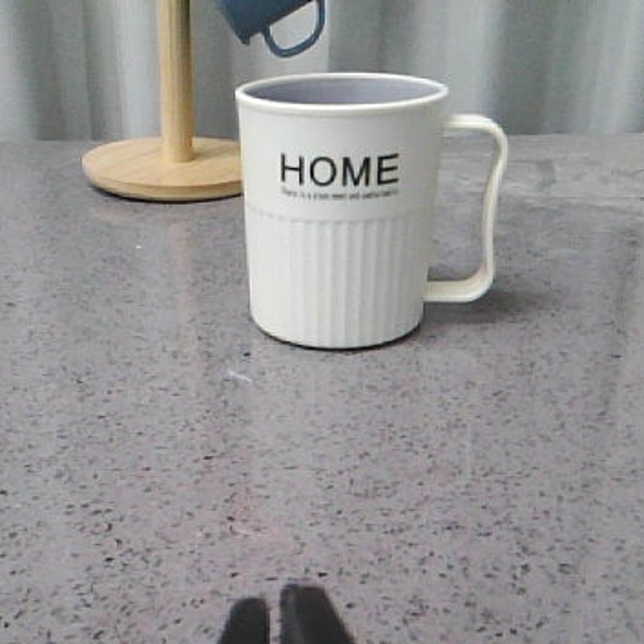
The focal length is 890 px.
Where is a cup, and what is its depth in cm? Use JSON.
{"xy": [343, 212], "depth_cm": 32.5}
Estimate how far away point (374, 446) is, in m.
0.29
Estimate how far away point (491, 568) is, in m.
0.23
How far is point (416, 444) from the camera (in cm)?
28.9
